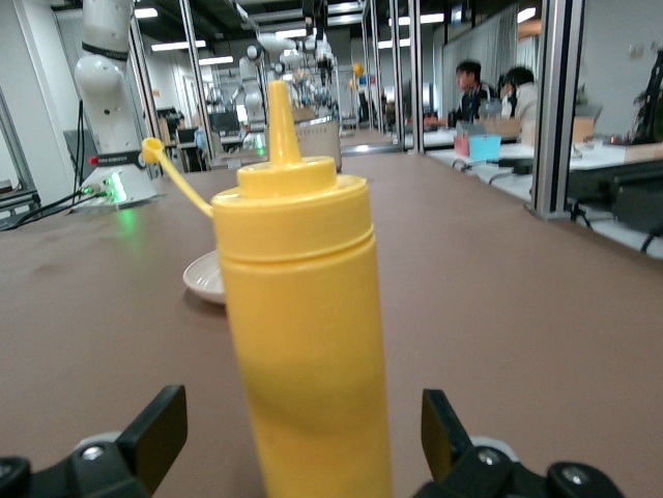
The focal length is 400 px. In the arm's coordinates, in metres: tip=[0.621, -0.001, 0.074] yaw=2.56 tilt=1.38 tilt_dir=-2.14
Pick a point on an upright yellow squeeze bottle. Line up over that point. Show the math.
Upright yellow squeeze bottle: pixel (306, 343)
Spot straight below the gripper: (307, 396)
Offset right in the image ≈ 0.004 m
Offset up in the image ≈ -0.013 m (measured parallel to the ground, though from here the point appears above the landing spot)
Image right, in the arm's axes = (cos(yaw), sin(yaw)) = (cos(2.56), sin(2.56)) = (-0.836, 0.549)
Image up, in the arm's axes = (-sin(yaw), cos(yaw)) = (-0.549, -0.836)
Move = offset right × image right + offset up × image up = 0.004 × (-0.836, 0.549) + (-0.013) × (-0.549, -0.836) = (0.004, 0.013) m
Goal = tip + move = (0.621, -0.001) + (0.004, 0.013) = (0.625, 0.012) m
Length of the move = √(0.004² + 0.013²) = 0.014 m
Lined up to begin with (within 0.02 m)? 0.014 < 0.02, so yes
